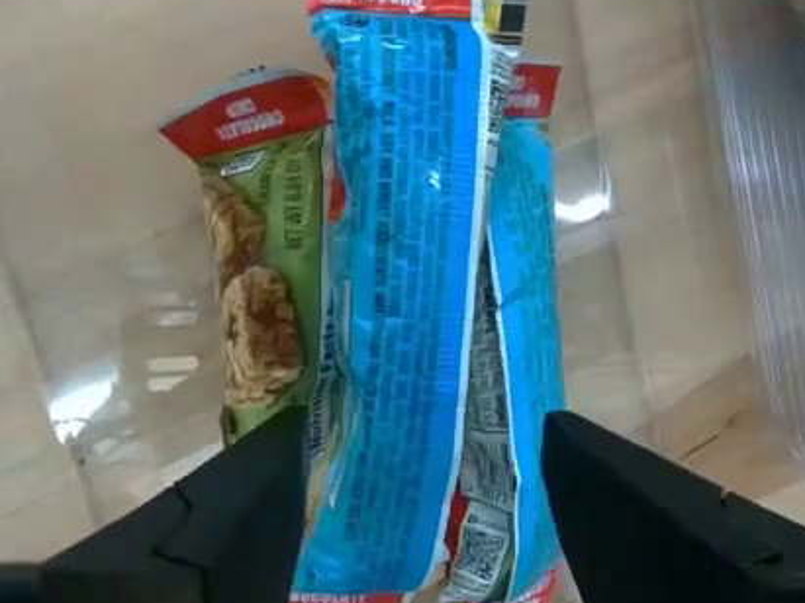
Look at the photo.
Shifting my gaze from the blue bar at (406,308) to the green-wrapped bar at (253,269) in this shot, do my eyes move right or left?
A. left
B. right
A
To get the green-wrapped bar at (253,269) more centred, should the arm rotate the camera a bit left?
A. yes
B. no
A
